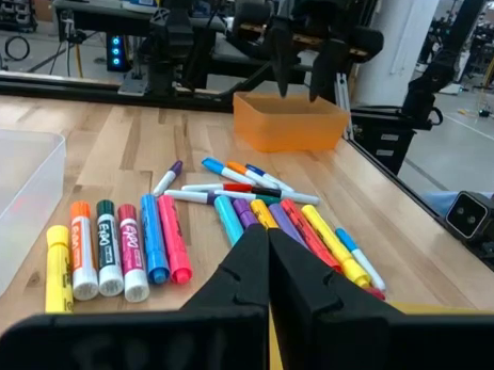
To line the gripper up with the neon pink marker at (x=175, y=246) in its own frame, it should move 0.068 m to the left and 0.106 m down.
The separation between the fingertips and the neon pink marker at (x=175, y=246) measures 0.216 m.
